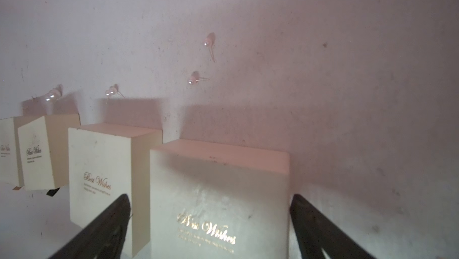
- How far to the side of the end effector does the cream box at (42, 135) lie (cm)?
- 19.7 centimeters to the left
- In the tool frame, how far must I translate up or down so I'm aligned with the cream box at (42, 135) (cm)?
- 2.8 centimeters down
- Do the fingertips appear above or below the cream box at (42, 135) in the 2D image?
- below
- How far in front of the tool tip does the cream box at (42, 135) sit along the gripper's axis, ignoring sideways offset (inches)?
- ~3.9 inches
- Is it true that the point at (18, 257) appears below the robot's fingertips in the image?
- yes
